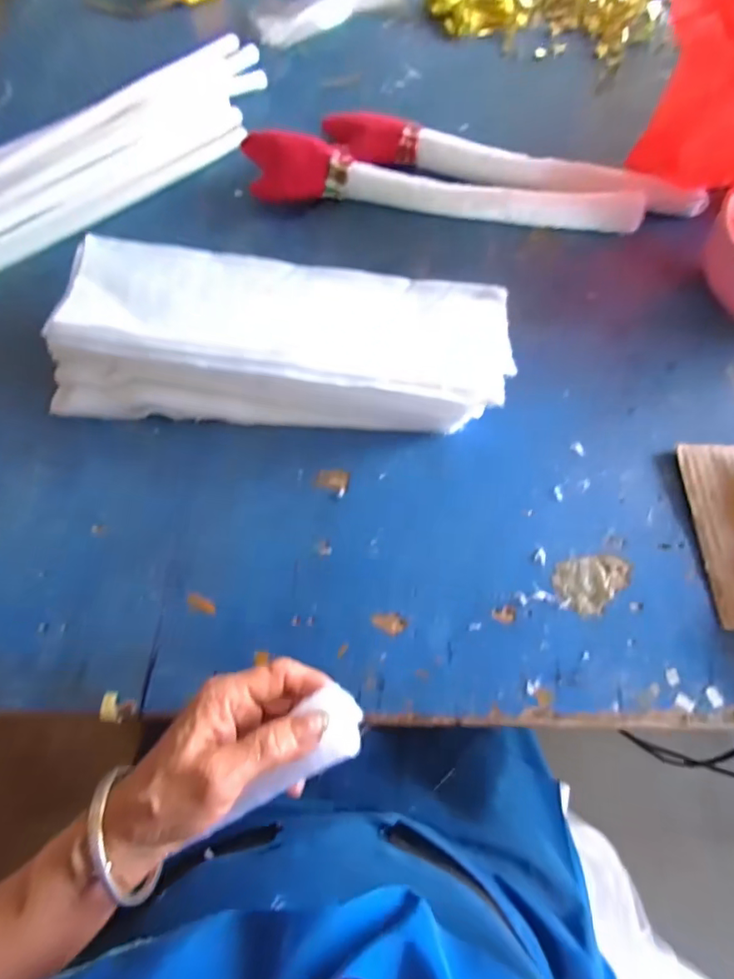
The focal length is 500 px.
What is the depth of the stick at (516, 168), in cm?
50.3
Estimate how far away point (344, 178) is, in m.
0.473
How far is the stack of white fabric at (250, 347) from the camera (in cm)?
40.9
